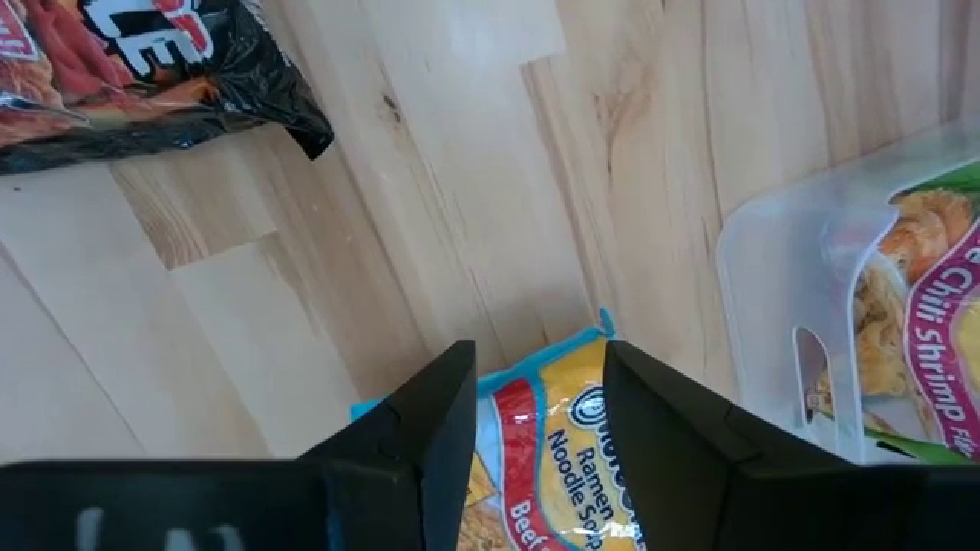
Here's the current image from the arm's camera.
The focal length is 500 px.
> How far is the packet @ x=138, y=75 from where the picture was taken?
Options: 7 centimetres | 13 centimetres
13 centimetres
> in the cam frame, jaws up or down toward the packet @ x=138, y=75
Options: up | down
up
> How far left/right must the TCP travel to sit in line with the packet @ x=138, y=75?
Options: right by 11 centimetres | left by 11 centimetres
left by 11 centimetres
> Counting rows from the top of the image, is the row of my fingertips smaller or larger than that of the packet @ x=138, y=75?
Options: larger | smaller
larger
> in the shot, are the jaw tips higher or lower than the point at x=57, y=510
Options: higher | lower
higher
